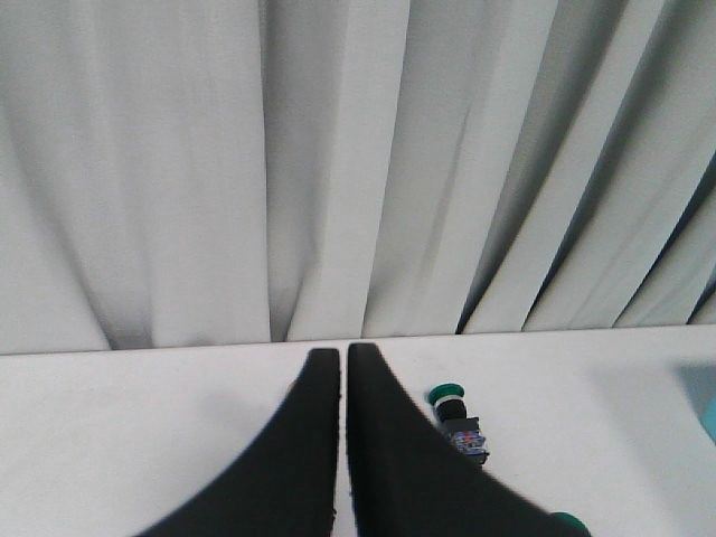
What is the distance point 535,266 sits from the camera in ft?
1.96

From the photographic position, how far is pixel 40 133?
1.395 ft

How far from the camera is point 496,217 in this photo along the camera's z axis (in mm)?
563

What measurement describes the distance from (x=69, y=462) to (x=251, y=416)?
161 millimetres

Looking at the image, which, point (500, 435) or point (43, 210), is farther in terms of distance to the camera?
point (500, 435)

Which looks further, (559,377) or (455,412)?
(559,377)

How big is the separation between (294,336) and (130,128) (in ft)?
0.97

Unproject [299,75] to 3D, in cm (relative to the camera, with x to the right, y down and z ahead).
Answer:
(-4.7, -13.2, 43.3)

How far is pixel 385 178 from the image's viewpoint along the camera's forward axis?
0.48 meters

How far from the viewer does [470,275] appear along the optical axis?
0.60m

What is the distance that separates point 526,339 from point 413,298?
171 millimetres

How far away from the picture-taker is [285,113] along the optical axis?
45.6 centimetres

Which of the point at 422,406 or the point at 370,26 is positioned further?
the point at 422,406

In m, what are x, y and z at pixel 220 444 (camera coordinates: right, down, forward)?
(-0.130, 0.189, 0.520)

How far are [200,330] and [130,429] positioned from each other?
118 millimetres

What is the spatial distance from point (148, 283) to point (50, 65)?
0.731 feet

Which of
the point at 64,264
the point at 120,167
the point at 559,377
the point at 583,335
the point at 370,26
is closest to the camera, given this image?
the point at 370,26

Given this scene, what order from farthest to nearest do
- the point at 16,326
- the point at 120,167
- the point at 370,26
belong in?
the point at 16,326 > the point at 120,167 > the point at 370,26

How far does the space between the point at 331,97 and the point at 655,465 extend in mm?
478

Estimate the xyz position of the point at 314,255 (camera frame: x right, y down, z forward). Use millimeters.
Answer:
(-43, 12, 538)

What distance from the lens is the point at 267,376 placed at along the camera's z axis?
58.7cm

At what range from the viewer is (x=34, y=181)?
44.0 centimetres

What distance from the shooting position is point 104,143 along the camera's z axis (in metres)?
0.44
